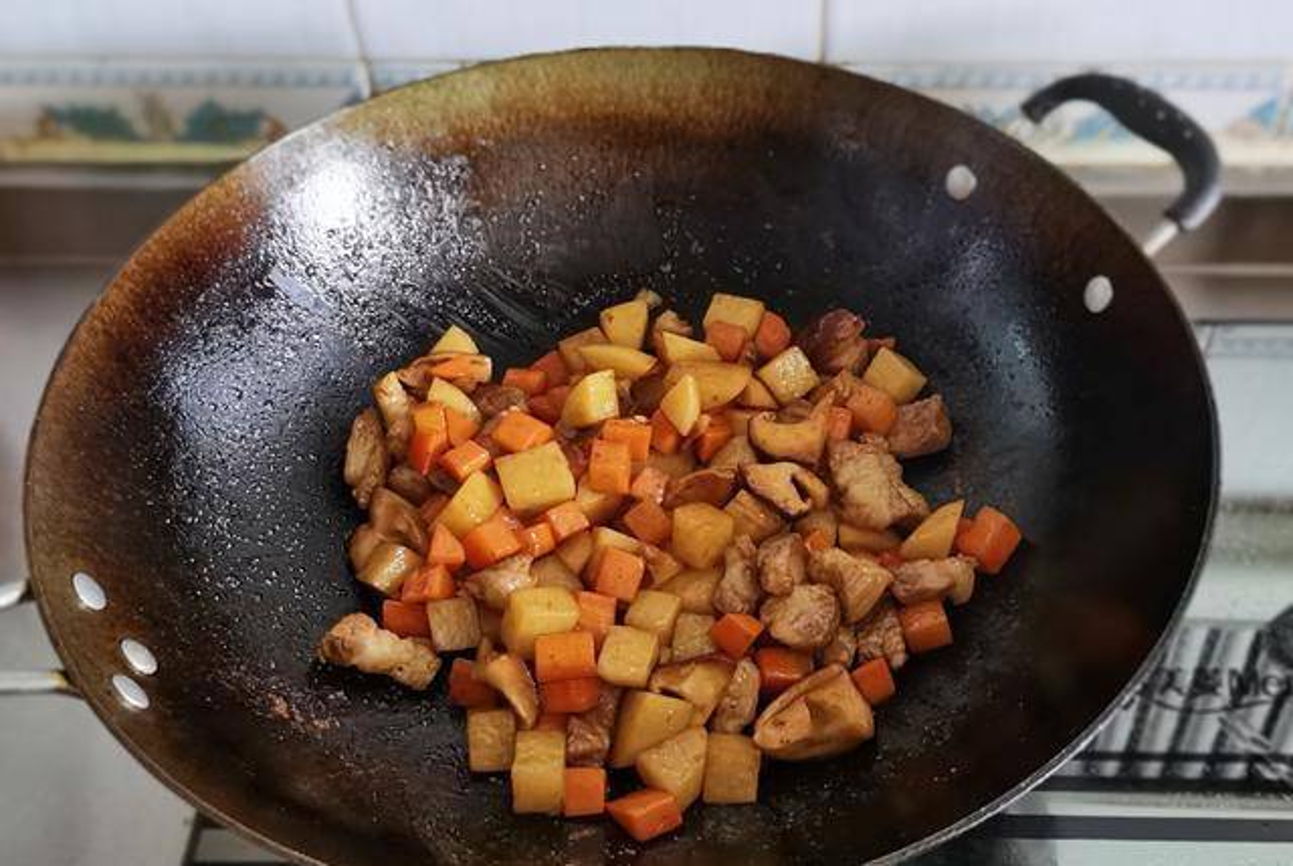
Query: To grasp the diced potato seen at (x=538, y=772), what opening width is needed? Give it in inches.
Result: 0.6 inches
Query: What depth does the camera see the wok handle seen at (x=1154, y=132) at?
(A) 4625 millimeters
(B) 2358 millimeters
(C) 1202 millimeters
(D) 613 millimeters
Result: D
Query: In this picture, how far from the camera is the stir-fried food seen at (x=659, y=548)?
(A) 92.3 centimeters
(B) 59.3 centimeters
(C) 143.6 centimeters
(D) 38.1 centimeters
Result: B
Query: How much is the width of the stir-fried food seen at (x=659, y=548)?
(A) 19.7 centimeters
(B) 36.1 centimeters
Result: A
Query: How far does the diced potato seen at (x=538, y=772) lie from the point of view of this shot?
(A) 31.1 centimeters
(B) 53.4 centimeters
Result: B
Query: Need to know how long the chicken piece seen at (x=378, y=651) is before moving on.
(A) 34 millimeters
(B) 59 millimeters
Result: A
